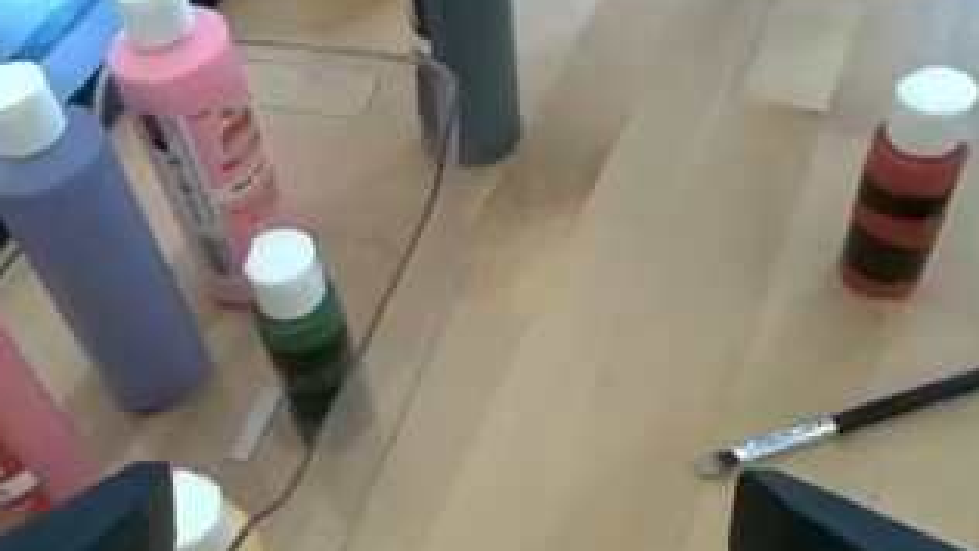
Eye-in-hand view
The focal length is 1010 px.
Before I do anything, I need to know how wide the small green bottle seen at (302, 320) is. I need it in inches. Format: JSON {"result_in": 1.3}
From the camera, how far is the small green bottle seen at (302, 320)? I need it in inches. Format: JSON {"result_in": 14.5}
